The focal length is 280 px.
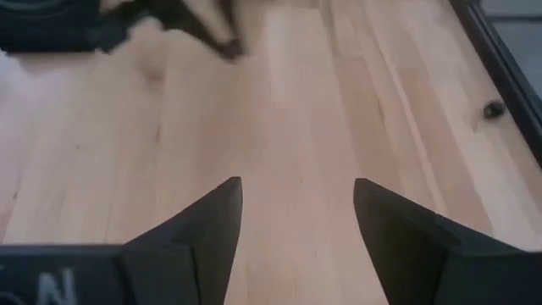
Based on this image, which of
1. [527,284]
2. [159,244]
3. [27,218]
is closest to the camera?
[527,284]

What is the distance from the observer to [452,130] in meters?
0.36

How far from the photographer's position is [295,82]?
37.5 cm

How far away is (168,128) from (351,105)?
235 millimetres

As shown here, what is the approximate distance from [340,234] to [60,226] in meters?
0.28

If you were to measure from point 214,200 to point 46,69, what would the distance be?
1.314 ft

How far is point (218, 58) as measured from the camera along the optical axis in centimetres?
38.4

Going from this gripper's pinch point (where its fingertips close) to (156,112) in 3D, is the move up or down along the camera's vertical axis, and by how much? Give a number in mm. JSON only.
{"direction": "up", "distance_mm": 67}

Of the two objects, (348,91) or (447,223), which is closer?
(447,223)

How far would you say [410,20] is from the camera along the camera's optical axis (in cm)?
45.1

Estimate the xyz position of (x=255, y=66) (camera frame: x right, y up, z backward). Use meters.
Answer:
(-0.020, 0.119, -0.383)

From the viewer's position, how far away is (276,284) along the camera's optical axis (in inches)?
10.46

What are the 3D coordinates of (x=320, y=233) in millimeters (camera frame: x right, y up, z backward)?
(53, -86, -291)

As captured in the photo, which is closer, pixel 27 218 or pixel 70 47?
pixel 27 218

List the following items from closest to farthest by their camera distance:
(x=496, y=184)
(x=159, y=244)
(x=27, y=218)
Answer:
(x=159, y=244) → (x=27, y=218) → (x=496, y=184)

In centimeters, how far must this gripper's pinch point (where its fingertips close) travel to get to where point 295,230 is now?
19.2

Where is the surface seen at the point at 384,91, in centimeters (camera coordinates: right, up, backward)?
(15.9, 8.3, -38.1)

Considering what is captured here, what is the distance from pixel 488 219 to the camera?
31.2cm

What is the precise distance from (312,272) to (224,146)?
0.17 metres

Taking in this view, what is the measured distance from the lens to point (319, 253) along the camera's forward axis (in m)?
0.28

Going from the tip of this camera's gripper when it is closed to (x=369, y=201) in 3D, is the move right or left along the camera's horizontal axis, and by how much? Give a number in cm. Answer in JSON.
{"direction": "right", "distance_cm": 2.2}

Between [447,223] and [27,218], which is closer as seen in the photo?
[447,223]

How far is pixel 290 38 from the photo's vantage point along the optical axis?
1.346ft

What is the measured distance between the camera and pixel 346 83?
1.256 ft

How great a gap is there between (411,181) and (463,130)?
0.387ft

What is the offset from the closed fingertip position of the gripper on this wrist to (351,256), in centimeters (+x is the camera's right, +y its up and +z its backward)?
(7.3, -8.9, -17.4)

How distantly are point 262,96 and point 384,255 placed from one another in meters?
0.30
